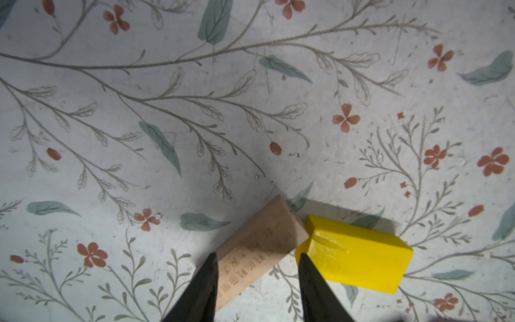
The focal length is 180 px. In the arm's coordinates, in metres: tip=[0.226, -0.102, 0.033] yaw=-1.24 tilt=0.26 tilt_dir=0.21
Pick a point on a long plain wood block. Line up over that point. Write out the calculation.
Long plain wood block: at (274, 233)
Going straight down, the gripper lands at: (256, 252)
Gap right in the picture ≈ 0.010 m
Gap up in the picture ≈ 0.013 m
Picture right, in the arm's axes = (cos(yaw), sin(yaw)) = (cos(-1.24), sin(-1.24)) = (0.325, -0.946)
Picture up, in the arm's axes = (-sin(yaw), cos(yaw)) = (0.946, 0.325)
Move = gap right × picture right + gap up × picture up = 0.010 × (0.325, -0.946) + 0.013 × (0.946, 0.325) = (0.016, -0.005) m
New position = tip + move = (0.226, -0.102) + (0.016, -0.005) = (0.242, -0.107) m
Distance to move = √(0.016² + (-0.005)²) = 0.017 m
Lined up before moving (within 0.02 m)? 0.017 < 0.02, so yes
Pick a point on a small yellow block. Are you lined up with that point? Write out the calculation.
Small yellow block: at (362, 257)
Going straight down, the gripper lands at: (256, 252)
Gap right in the picture ≈ 0.059 m
Gap up in the picture ≈ -0.001 m
Picture right, in the arm's axes = (cos(yaw), sin(yaw)) = (cos(-1.24), sin(-1.24)) = (0.325, -0.946)
Picture up, in the arm's axes = (-sin(yaw), cos(yaw)) = (0.946, 0.325)
Move = gap right × picture right + gap up × picture up = 0.059 × (0.325, -0.946) + (-0.001) × (0.946, 0.325) = (0.018, -0.056) m
New position = tip + move = (0.226, -0.102) + (0.018, -0.056) = (0.244, -0.158) m
Distance to move = √(0.018² + (-0.056)²) = 0.059 m
Lined up (within 0.02 m)? 0.059 ≥ 0.02, so no
